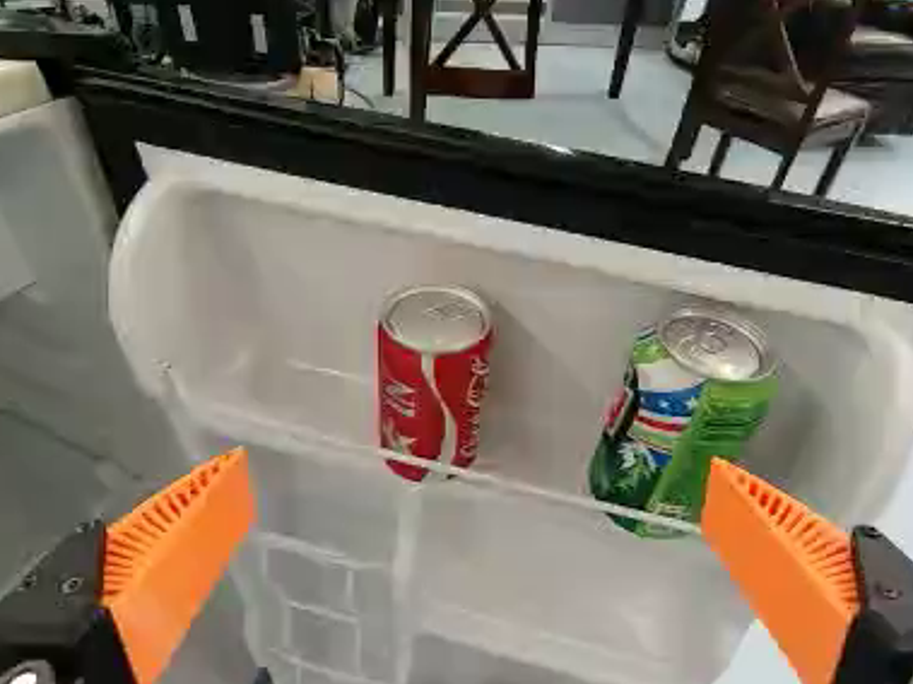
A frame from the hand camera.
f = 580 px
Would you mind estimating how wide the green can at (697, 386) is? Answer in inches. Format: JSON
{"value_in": 2.3}
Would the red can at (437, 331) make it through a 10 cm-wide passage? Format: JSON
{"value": true}
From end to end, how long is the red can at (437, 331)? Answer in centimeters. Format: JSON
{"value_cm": 9.0}
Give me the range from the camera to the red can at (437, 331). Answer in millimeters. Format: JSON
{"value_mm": 273}
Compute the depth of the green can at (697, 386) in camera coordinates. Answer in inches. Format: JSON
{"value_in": 9.6}
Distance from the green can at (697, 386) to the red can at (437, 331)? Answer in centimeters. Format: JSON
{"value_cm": 11.9}
